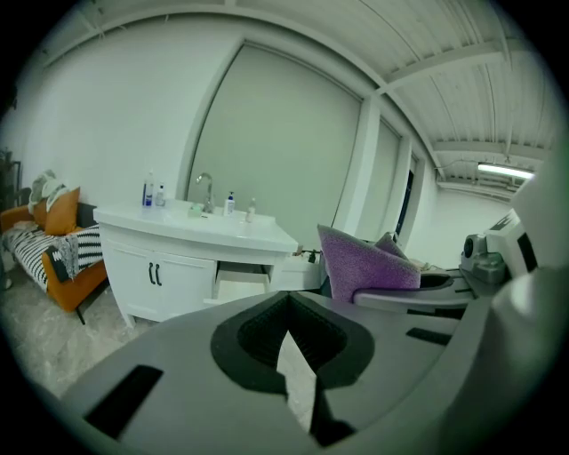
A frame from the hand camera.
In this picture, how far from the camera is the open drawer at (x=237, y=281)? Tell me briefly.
Roughly 63.8 cm.
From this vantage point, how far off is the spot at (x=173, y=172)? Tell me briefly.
Roughly 73.0 cm.
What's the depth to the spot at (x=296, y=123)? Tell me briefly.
About 108.6 cm from the camera.
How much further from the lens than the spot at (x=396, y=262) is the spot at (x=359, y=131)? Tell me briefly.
119.2 cm farther.
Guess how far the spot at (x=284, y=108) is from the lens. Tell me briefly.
About 100.7 cm.
